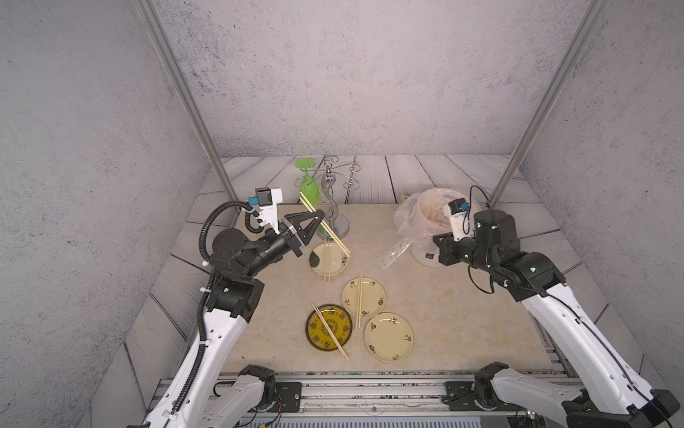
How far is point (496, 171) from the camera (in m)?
1.14
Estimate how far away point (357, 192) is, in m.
1.22
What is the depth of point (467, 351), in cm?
83.0
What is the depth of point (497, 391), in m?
0.62
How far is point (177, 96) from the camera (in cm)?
86.3
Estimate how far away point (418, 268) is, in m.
1.03
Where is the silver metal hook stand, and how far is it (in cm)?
(330, 166), 91.0 cm
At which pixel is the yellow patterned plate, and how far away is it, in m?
(338, 321), 0.886 m
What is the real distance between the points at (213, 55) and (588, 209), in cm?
118.7
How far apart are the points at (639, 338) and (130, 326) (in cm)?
123.0
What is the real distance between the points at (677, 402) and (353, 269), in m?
0.79
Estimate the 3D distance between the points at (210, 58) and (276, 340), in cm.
89.2
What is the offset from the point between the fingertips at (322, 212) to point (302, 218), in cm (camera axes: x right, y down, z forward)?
-3.9, 1.4, -3.2
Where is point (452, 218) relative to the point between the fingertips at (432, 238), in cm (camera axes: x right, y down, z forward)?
1.6, -5.2, -9.6
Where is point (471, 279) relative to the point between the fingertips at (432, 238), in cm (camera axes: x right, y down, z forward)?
5.4, 8.6, -10.9
